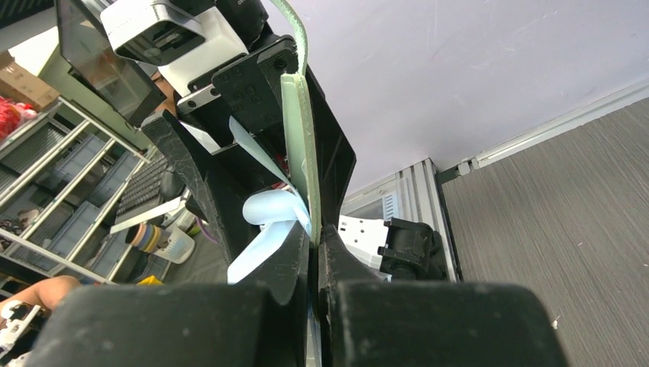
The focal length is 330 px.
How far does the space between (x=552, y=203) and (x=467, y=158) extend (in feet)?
0.788

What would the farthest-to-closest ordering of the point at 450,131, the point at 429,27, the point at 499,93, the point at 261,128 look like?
the point at 450,131 > the point at 499,93 > the point at 429,27 > the point at 261,128

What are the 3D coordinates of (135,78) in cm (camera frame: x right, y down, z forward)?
(-30.8, -18.2, 54.6)

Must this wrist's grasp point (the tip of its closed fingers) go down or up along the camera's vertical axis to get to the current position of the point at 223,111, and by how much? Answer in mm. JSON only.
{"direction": "up", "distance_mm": 72}

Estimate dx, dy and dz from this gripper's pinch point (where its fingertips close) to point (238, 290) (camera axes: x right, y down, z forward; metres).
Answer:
(-0.006, -0.007, -0.114)

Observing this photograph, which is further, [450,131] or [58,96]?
[58,96]

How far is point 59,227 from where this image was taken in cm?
318.9

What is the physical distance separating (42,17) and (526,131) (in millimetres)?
5032

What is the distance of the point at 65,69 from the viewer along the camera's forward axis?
3.631m

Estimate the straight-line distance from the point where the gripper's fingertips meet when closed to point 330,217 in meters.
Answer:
0.047

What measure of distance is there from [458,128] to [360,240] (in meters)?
0.385

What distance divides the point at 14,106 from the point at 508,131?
13.614ft

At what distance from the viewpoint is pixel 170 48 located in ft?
0.648

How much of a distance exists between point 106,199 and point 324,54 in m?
3.825

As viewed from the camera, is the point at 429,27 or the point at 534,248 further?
the point at 429,27

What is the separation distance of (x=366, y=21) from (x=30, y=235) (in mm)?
3653

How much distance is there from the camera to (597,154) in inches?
20.42

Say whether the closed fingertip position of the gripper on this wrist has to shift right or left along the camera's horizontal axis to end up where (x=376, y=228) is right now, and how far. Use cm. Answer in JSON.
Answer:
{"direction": "right", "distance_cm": 8.8}

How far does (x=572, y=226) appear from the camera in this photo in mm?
478

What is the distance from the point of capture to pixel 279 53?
0.188m

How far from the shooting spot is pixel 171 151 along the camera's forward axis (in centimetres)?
22.0

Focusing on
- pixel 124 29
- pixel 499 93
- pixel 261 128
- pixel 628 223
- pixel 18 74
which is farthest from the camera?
pixel 18 74

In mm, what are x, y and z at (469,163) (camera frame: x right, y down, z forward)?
(323, -53, 715)

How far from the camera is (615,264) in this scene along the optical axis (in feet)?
1.367

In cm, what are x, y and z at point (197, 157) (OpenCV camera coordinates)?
(-8.3, -2.1, 22.4)

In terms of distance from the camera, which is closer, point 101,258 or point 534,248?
point 534,248

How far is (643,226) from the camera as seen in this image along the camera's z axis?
1.386 ft
